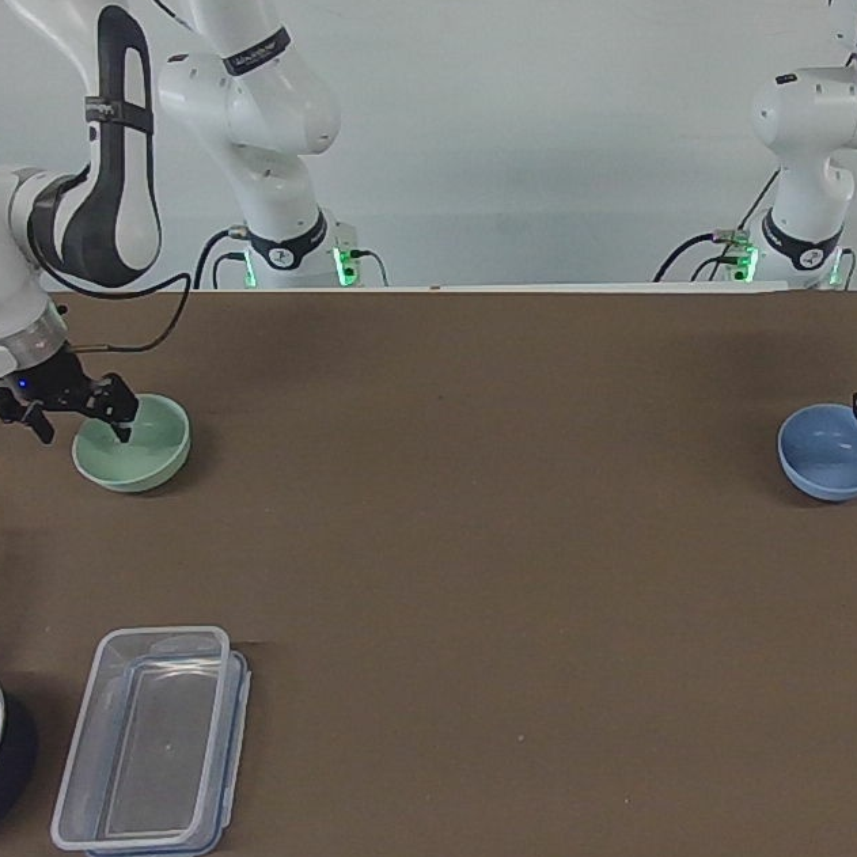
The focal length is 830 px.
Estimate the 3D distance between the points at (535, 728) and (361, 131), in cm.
131.6
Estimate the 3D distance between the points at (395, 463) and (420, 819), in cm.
43.0
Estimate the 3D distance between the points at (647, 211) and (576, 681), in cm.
130.4
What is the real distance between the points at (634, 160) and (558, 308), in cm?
72.5
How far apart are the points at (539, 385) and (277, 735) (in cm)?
54.8
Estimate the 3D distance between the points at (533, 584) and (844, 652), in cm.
35.7
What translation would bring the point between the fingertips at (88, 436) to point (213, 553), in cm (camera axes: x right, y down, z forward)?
16.6, 13.9, -3.3
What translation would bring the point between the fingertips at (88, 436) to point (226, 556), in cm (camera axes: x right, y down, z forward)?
18.1, 14.2, -3.5
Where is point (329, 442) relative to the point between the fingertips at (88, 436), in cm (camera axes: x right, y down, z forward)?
27.7, 0.6, 6.3
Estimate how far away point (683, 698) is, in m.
0.896
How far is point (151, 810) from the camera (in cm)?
81.8
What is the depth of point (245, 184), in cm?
118.9
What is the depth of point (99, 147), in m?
0.791
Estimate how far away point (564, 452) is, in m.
1.079
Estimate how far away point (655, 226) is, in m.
1.943
